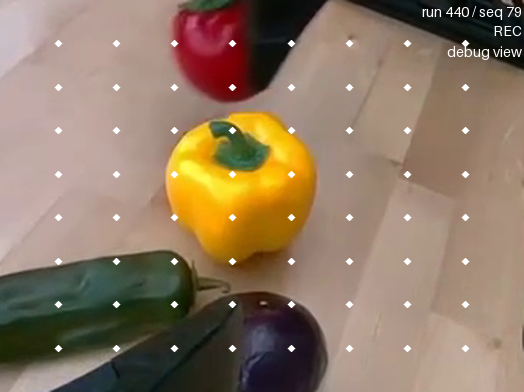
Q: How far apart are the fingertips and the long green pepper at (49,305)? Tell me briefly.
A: About 19.7 centimeters from the long green pepper at (49,305).
